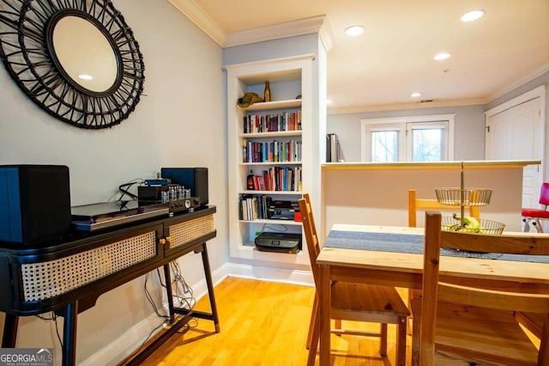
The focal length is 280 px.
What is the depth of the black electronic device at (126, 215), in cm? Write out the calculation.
Edge pixels: (71, 220), (168, 206)
True span ≈ 40.1 cm
Apparent span = sqrt((168 - 71)^2 + (220 - 206)^2) = 98 px
Depth = focal length * true span / apparent span = 280 * 40.1 / 98 = 114.6 cm
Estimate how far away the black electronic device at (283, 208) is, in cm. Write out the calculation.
Edge pixels: (268, 209), (298, 210)
True span ≈ 29.4 cm
Apparent span = sqrt((298 - 268)^2 + (210 - 209)^2) = 30 px
Depth = focal length * true span / apparent span = 280 * 29.4 / 30 = 274.4 cm
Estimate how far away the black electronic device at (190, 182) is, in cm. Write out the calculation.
Edge pixels: (160, 176), (208, 176)
True span ≈ 29.0 cm
Apparent span = 208 - 160 = 48 px
Depth = focal length * true span / apparent span = 280 * 29.0 / 48 = 169.2 cm
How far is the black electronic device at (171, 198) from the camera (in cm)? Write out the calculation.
Edge pixels: (138, 203), (205, 203)
True span ≈ 35.0 cm
Apparent span = 205 - 138 = 67 px
Depth = focal length * true span / apparent span = 280 * 35.0 / 67 = 146.3 cm
